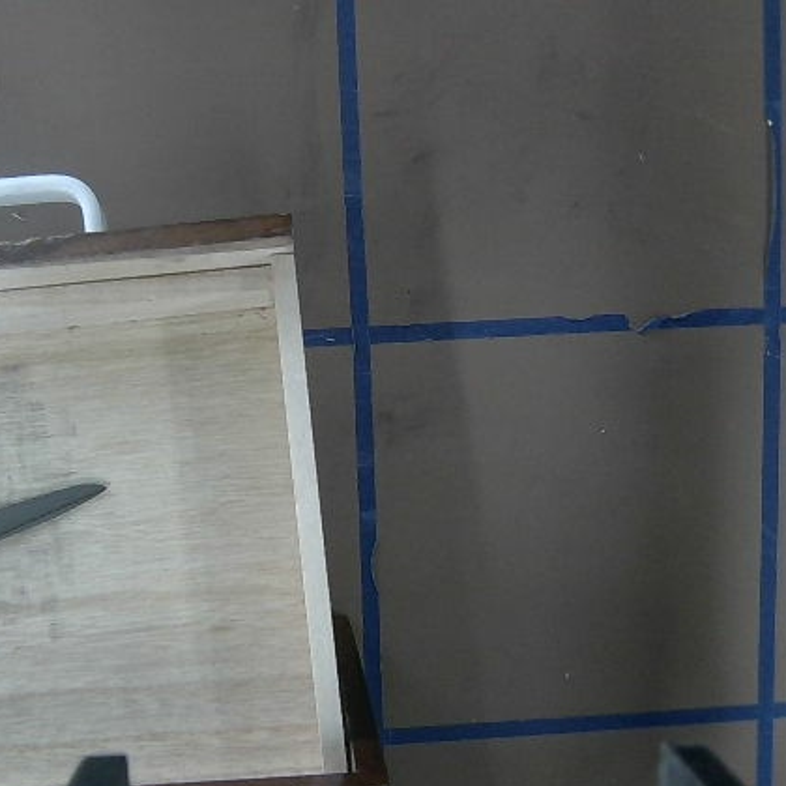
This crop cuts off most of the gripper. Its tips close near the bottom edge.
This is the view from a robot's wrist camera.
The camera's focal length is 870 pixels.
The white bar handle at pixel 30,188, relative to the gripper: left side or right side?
left
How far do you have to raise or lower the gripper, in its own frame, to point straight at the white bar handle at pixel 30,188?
Up: 14.3 centimetres
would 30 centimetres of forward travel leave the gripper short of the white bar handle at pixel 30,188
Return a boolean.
False
